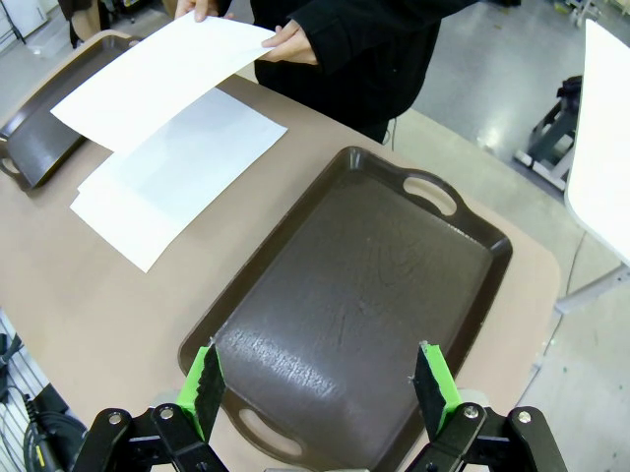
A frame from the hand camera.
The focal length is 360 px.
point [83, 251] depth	460 mm
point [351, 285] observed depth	443 mm
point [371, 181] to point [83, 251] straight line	449 mm
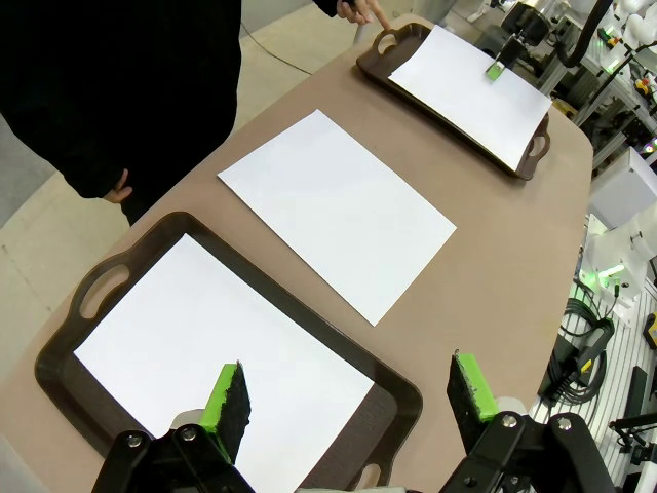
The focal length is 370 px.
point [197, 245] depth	442 mm
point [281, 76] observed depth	1827 mm
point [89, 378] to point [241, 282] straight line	221 mm
